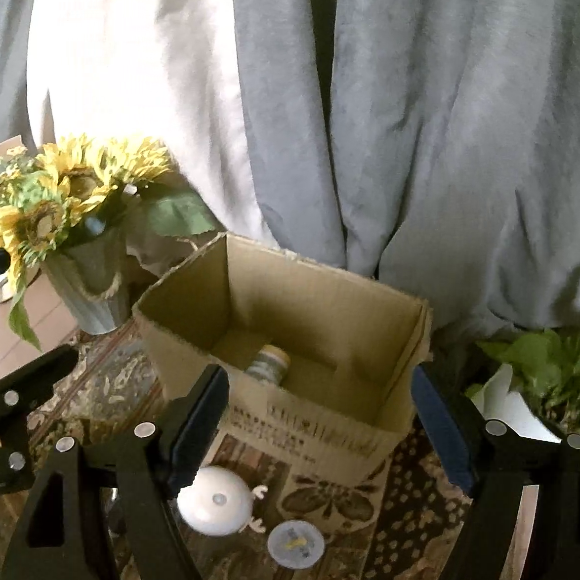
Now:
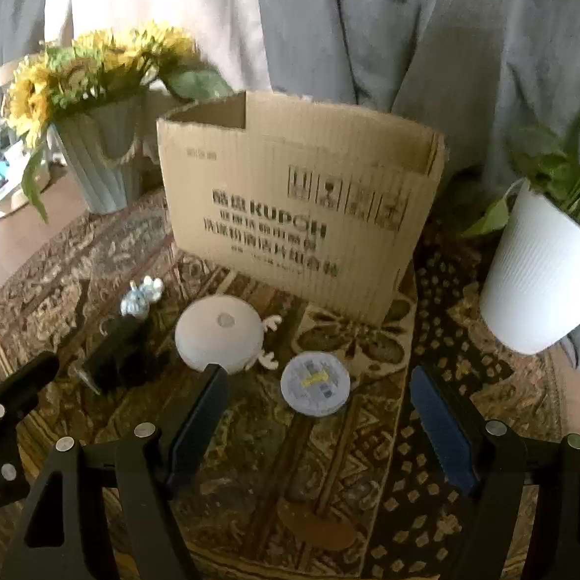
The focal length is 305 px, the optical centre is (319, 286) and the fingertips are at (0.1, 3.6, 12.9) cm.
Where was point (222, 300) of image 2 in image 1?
[215, 474]
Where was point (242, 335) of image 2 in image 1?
[234, 510]
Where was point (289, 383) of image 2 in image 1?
[274, 547]
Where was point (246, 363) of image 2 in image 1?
[239, 528]
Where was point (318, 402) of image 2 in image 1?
[298, 560]
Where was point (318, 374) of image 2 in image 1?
[298, 540]
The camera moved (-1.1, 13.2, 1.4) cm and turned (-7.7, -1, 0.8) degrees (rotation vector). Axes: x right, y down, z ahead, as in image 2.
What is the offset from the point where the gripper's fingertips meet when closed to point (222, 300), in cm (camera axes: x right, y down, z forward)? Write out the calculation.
Same point in image 1: (215, 474)
Lens distortion: too large to triangulate
Depth: about 23.6 cm
Right of the camera: about -7.8 cm
Down from the camera: about 1.1 cm
From the fingertips = (right, down, depth) - fingertips = (-7.8, 1.1, 23.6) - (0.1, 3.6, 12.9) = (-7.9, -2.5, 10.7) cm
Is that point where the fingertips would close? no
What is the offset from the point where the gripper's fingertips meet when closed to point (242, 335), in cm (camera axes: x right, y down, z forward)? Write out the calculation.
Same point in image 1: (234, 510)
Lens distortion: too large to triangulate
Depth: about 21.7 cm
Right of the camera: about -5.7 cm
Down from the camera: about 3.6 cm
From the fingertips = (right, down, depth) - fingertips = (-5.7, 3.6, 21.7) - (0.1, 3.6, 12.9) = (-5.8, 0.0, 8.8) cm
Is that point where the fingertips would close? no
